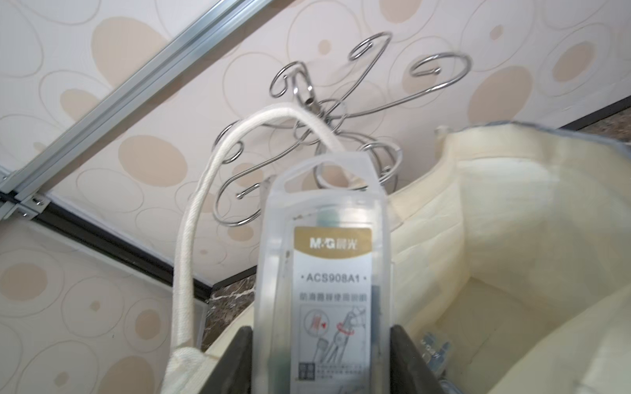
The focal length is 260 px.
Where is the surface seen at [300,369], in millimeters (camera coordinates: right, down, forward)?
(-4, 43, 71)

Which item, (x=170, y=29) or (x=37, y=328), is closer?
(x=170, y=29)

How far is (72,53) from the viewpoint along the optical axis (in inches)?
12.80

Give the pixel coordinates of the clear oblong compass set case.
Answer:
(320, 283)

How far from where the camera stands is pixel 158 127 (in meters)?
0.413

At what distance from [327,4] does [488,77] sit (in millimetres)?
278

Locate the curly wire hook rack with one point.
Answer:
[314,102]

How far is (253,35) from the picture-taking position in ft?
1.122

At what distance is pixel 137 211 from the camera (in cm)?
52.4

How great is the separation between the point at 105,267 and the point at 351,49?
1.996 ft

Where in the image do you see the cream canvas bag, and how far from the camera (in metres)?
[555, 242], 0.211 metres

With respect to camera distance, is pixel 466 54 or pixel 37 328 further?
pixel 37 328

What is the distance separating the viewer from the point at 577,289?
221 millimetres

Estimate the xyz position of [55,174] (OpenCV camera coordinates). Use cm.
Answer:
(-39.9, -3.3, 40.7)

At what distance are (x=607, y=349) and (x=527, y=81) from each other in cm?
44.7

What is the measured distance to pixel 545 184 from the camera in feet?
0.586

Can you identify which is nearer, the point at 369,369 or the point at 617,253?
the point at 369,369

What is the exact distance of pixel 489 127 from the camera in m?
0.169

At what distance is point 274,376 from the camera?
73 mm

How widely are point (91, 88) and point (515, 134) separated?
0.477m
